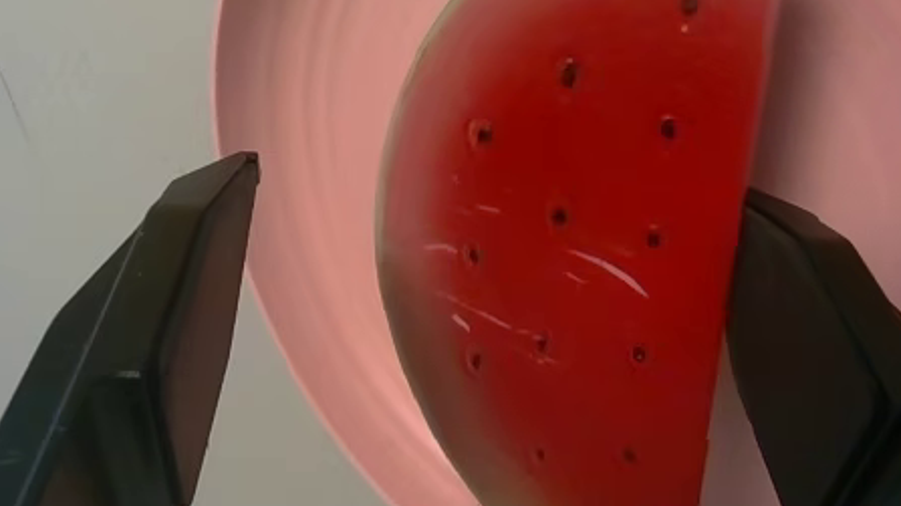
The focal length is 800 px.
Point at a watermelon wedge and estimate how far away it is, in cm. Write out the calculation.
Location: (573, 128)
Edges: (392, 124), (743, 185)
Size in pixels = sqrt((743 - 392)^2 + (185 - 124)^2) = 356 px
True size ≈ 5.8 cm
Distance from the camera = focal length * true size / size in pixels = 800 * 5.8 / 356 = 13.0 cm
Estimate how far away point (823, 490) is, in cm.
9.0
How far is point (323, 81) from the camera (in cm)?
20.0
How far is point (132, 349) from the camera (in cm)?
8.0
